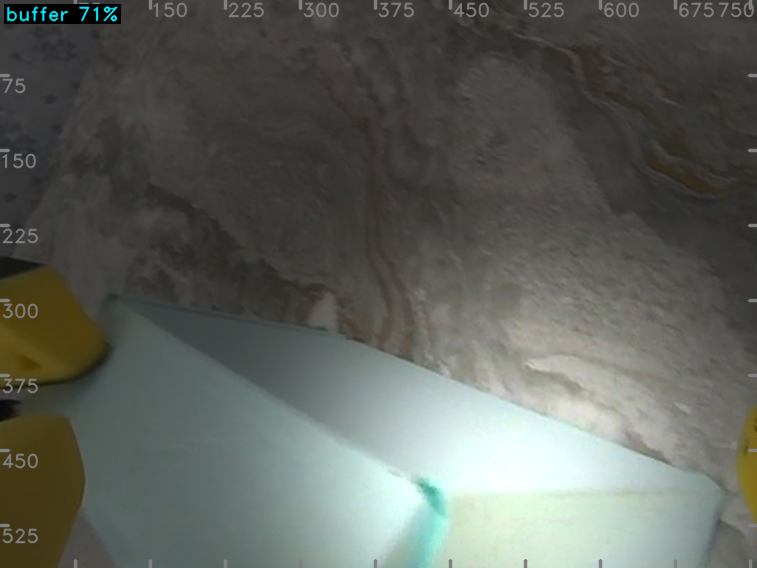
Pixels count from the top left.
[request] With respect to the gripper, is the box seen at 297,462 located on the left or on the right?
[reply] Left
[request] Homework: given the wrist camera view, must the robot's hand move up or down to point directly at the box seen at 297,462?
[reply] Down
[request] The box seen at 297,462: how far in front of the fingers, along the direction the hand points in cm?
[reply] Approx. 1.2 cm
